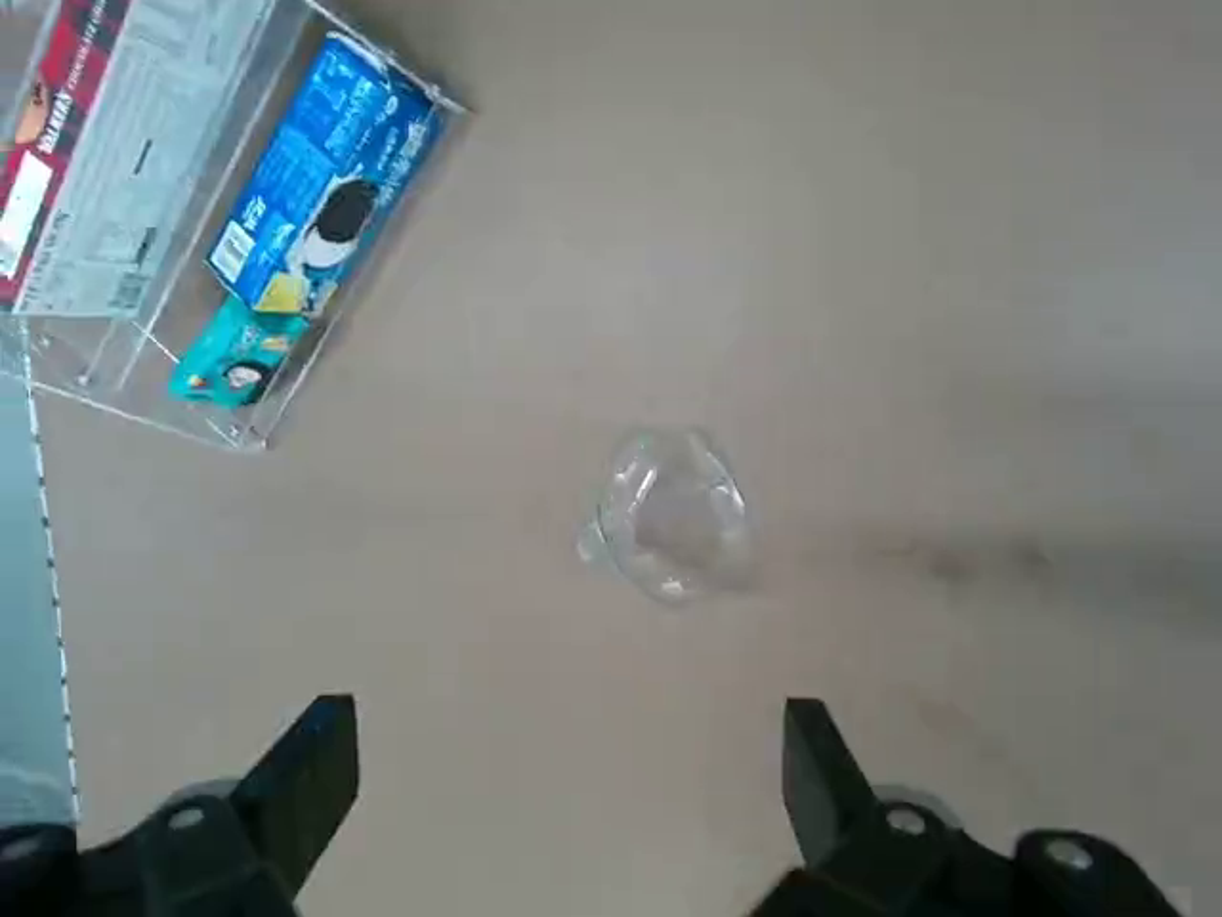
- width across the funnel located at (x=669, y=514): 10.7 centimeters
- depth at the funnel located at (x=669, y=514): 50.5 centimeters
